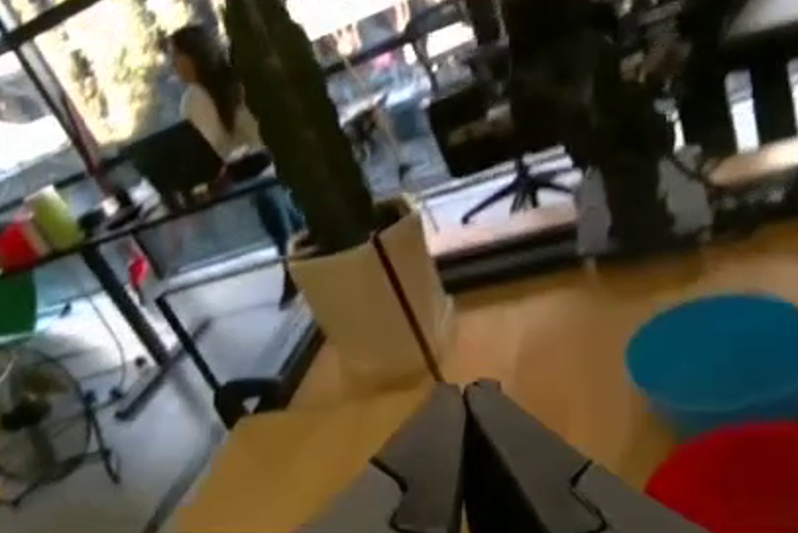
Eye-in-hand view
Suppose two copies of the light blue bowl seen at (724, 356) slid sideways at the same speed in opposite directions. Which way, right or left, is the one that exits the photo last going?
=> Left
Right or left: which direction should I push the red bowl seen at (773, 480) to close its gap with the photo's centre line?
=> Left
Suppose the robot wants the light blue bowl seen at (724, 356) dead centre in its view. Should it rotate the camera right or left?
=> Right
Which thirds line would the red bowl seen at (773, 480) have to cross the centre of the frame to reach: left or right?
=> Left
